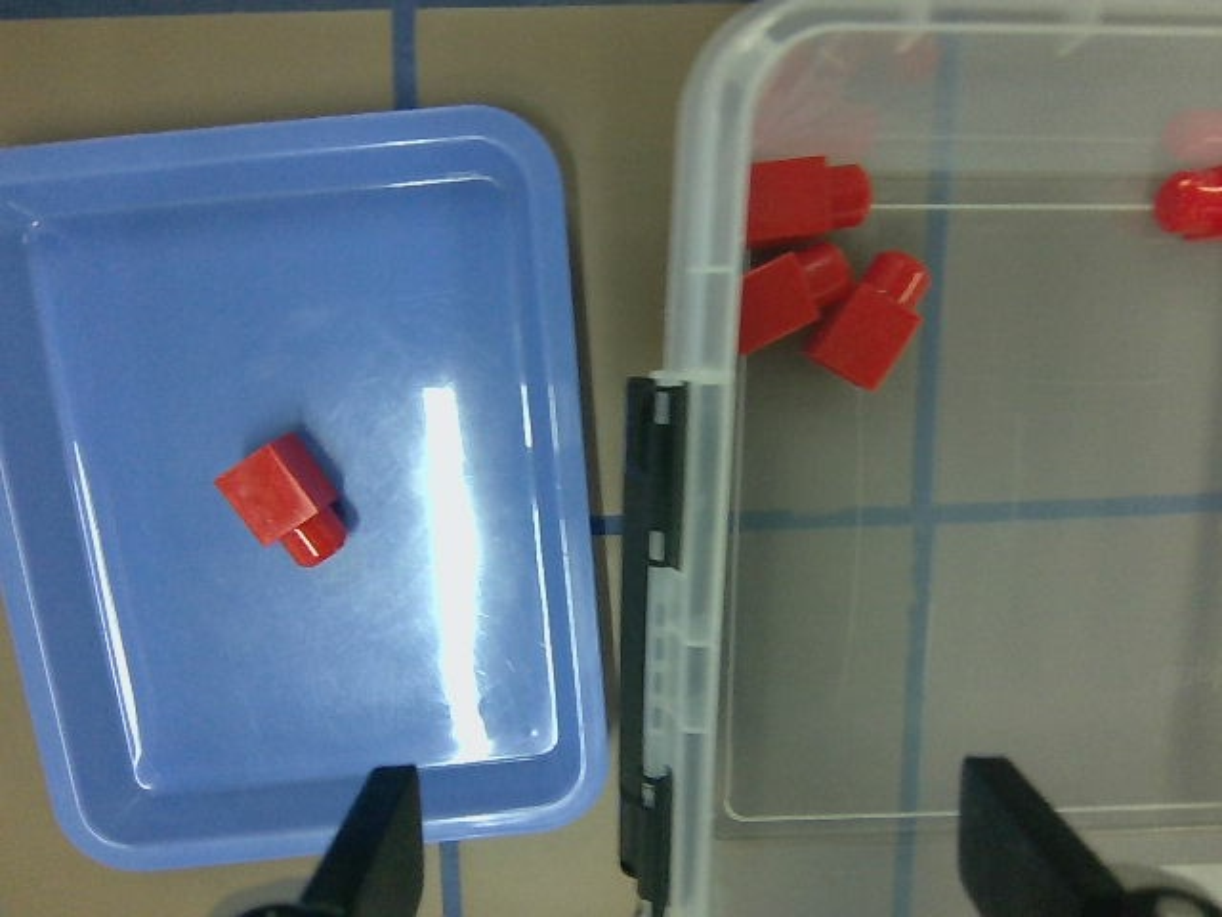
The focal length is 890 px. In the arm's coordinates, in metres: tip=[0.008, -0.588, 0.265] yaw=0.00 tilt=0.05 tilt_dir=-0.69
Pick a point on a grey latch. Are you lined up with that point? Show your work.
Grey latch: at (640, 568)
Spot straight below the gripper: (645, 600)
Gap right in the picture ≈ -0.001 m
Gap up in the picture ≈ 0.008 m
Picture right, in the arm's axes = (cos(yaw), sin(yaw)) = (cos(0.00), sin(0.00)) = (1.000, 0.000)
Picture up, in the arm's axes = (-sin(yaw), cos(yaw)) = (0.000, 1.000)
Move = gap right × picture right + gap up × picture up = -0.001 × (1.000, 0.000) + 0.008 × (0.000, 1.000) = (-0.001, 0.008) m
New position = tip + move = (0.008, -0.588) + (-0.001, 0.008) = (0.007, -0.580) m
Length of the move = √((-0.001)² + 0.008²) = 0.008 m
Lined up (within 0.02 m)? 0.008 < 0.02, so yes
